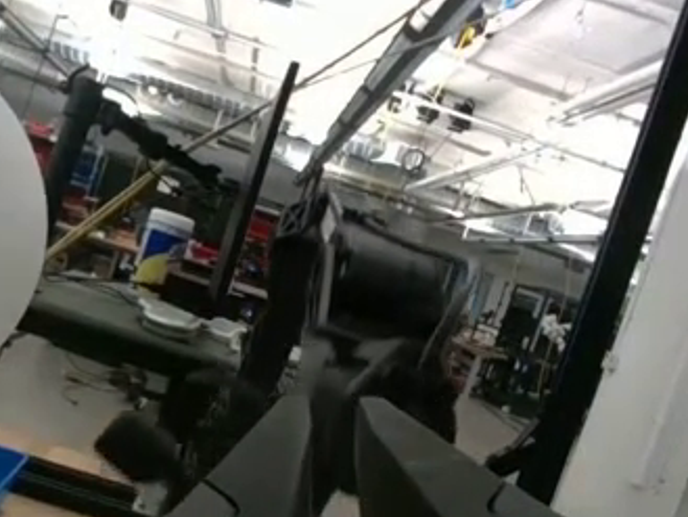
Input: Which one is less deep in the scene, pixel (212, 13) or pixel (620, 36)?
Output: Pixel (620, 36).
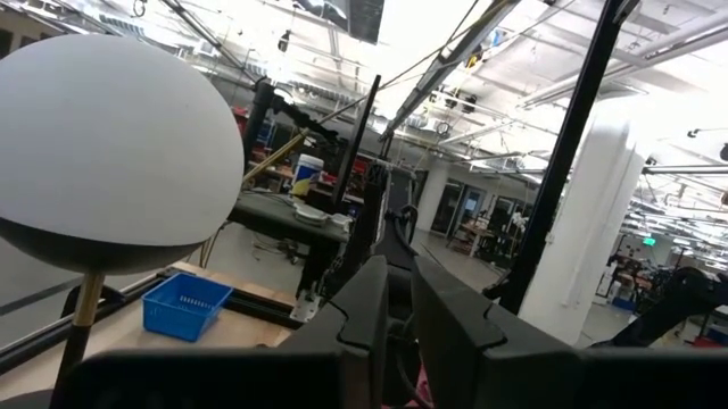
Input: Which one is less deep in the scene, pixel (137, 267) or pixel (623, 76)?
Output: Pixel (137, 267).
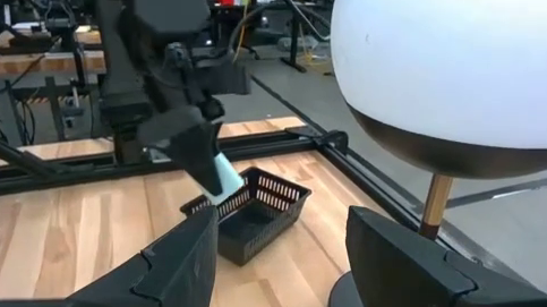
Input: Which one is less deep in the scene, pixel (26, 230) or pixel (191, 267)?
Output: Pixel (191, 267).
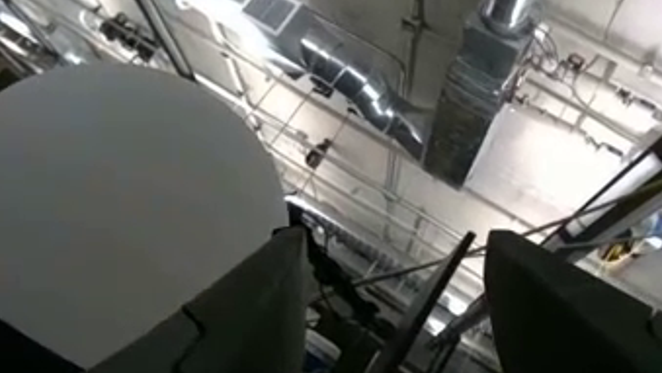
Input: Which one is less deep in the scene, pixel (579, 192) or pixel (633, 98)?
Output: Pixel (633, 98).
